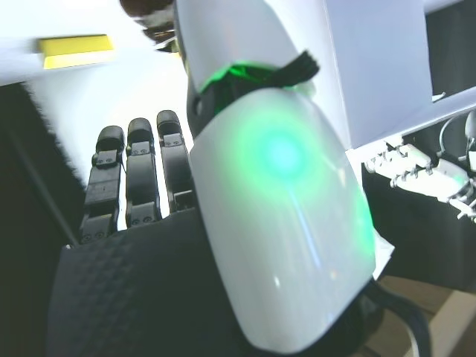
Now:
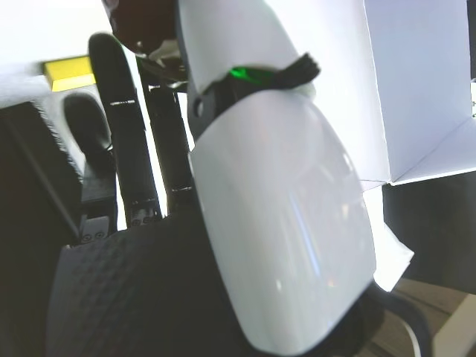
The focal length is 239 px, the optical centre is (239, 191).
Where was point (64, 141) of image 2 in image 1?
[52, 123]
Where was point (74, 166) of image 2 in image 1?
[62, 149]
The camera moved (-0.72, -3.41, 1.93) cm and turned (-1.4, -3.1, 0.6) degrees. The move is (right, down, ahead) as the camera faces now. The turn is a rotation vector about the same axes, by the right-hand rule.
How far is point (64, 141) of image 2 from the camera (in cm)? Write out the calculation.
In image 1: (52, 123)
Lens distortion: too large to triangulate
Estimated depth ~ 33.4 cm
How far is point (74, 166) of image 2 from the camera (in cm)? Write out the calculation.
In image 1: (62, 149)
Lens distortion: too large to triangulate
Estimated depth ~ 34.1 cm
